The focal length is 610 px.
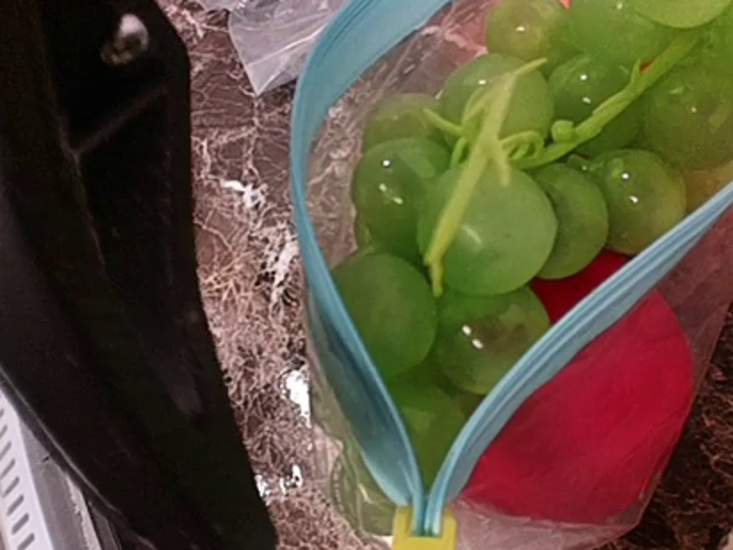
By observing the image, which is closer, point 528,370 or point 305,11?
point 528,370

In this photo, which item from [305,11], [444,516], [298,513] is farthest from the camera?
[305,11]

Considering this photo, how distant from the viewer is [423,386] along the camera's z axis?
8.5 cm

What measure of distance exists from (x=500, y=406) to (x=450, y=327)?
0.013 m

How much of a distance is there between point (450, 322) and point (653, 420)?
0.056 m

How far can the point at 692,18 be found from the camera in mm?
72

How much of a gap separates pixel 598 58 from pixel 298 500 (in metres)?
0.174

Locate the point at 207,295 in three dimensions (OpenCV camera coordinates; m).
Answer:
(-0.069, 0.009, 0.258)

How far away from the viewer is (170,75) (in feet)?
0.268

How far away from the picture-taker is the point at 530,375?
0.075 meters

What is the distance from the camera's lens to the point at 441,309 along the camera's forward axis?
82 mm

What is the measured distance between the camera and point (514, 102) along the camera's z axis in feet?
0.270

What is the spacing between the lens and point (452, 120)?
0.088 m

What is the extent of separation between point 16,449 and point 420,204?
28.9 centimetres

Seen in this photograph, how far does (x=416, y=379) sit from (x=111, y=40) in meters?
0.063

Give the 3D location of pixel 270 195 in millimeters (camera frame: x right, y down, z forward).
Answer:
(-43, -35, 266)

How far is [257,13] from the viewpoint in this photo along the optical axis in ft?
1.036

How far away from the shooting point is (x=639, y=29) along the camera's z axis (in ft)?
0.258

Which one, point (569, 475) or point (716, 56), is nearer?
point (716, 56)

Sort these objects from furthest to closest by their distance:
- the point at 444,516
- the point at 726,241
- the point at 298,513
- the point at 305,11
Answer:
1. the point at 305,11
2. the point at 298,513
3. the point at 726,241
4. the point at 444,516

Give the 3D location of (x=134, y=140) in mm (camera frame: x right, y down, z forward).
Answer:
(-32, -18, 79)

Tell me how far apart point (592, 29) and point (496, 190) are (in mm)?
32
